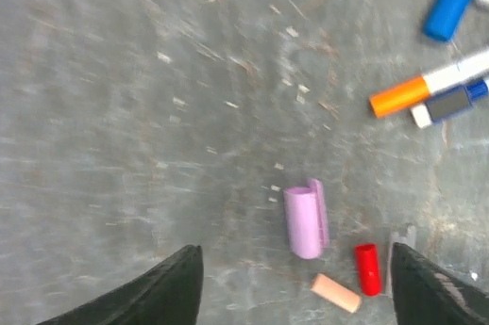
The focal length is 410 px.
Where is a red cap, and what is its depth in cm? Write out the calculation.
Position in the image: (365, 250)
Edges: (364, 244), (372, 296)
Size in the image = √((372 − 364)² + (296 − 244)²) = 53 px
Actual size ≈ 3.3 cm
Depth = focal length × actual size ÷ size in the image = 410 × 3.3 ÷ 53 = 25.5 cm
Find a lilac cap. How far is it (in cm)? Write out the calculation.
Position in the image: (304, 198)
Edges: (302, 186), (311, 258)
Size in the image = √((311 − 302)² + (258 − 186)²) = 73 px
Actual size ≈ 4.2 cm
Depth = focal length × actual size ÷ size in the image = 410 × 4.2 ÷ 73 = 23.6 cm
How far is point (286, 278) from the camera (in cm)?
26.1
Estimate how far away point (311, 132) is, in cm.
23.9
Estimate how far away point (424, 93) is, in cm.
21.9
